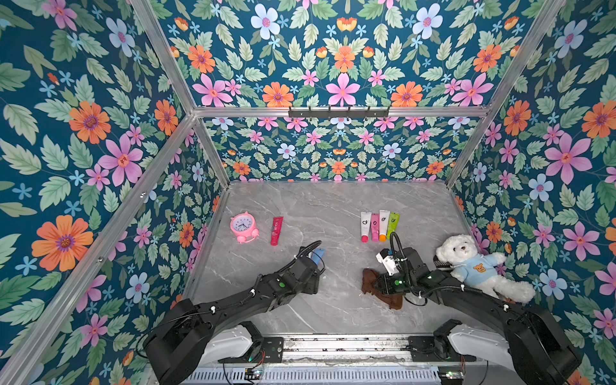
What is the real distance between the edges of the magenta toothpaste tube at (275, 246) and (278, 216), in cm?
14.0
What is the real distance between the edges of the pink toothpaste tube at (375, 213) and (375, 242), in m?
0.14
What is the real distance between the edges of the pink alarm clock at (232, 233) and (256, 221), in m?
0.11
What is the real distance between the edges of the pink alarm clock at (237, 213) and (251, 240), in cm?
13.7
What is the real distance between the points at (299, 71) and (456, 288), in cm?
83.6
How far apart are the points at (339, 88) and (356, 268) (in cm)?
69.5
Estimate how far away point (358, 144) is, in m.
1.09
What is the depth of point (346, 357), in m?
0.74
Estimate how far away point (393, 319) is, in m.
0.81
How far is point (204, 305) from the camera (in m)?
0.46
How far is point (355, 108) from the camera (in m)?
0.95
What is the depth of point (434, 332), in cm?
69.0
